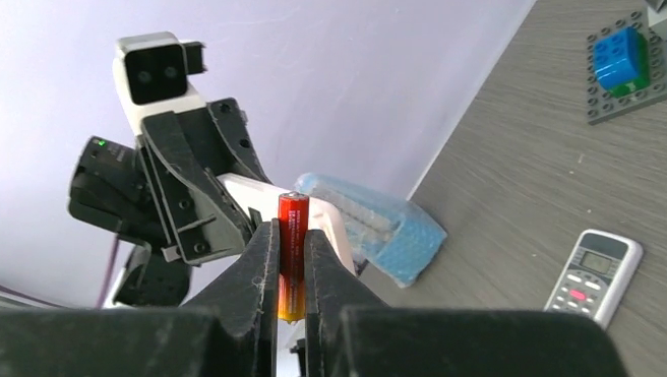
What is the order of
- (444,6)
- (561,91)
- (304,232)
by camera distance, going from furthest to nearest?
(444,6)
(561,91)
(304,232)

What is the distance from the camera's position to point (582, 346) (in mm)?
34

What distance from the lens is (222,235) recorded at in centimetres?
24.7

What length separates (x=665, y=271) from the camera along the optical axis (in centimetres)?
38.9

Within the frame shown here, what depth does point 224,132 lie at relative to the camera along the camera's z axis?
11.25 inches

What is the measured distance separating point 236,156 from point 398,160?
0.570 metres

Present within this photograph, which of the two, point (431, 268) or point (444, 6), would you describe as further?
point (444, 6)

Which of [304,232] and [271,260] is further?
[304,232]

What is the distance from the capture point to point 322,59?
0.710 metres

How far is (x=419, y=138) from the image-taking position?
808 millimetres

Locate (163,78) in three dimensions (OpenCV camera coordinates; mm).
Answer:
(-119, -76, 297)

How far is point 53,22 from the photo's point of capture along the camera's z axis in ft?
1.929

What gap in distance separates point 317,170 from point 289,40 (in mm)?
225

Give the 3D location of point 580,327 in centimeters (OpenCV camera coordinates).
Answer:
(1.9, 1.1, 3.6)

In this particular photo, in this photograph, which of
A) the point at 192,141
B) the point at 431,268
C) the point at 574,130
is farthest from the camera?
the point at 431,268

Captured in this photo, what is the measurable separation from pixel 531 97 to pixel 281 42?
1.218 feet

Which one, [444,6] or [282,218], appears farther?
[444,6]

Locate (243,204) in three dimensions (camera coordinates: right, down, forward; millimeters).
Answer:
(-47, 8, 226)

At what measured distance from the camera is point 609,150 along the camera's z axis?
1.577 feet

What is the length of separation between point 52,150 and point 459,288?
2.064 ft

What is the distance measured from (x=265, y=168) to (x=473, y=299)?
390 millimetres

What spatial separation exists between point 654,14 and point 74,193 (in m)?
0.570

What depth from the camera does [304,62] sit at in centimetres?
70.4
